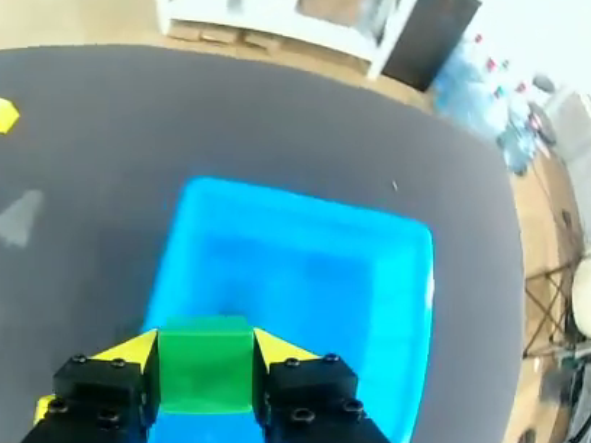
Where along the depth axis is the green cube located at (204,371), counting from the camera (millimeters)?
That's 93 mm.

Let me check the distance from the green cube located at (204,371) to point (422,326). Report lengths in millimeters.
The distance is about 143 mm.

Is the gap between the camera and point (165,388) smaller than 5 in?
Yep

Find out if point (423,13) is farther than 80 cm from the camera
Yep

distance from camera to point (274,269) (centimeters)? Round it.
Roughly 23 cm.

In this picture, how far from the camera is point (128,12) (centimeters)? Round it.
I'd say 130 cm.

